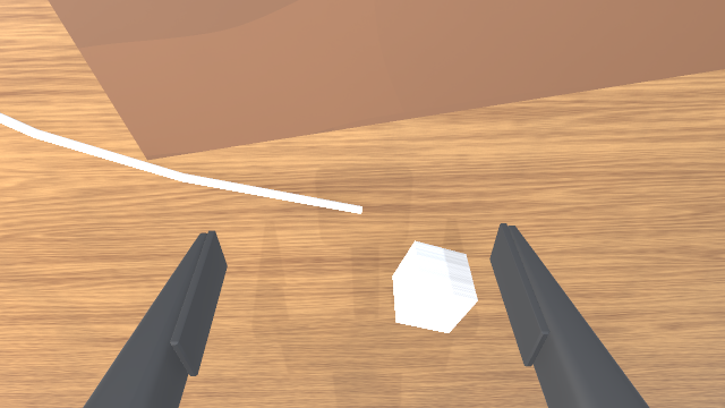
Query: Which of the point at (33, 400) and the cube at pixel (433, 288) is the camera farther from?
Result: point at (33, 400)
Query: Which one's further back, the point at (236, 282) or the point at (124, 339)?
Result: point at (124, 339)
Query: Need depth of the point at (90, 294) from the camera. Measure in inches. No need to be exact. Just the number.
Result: 10
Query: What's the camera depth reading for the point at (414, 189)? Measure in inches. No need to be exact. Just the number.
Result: 8
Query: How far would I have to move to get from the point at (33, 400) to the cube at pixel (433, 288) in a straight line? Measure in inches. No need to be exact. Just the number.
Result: 14
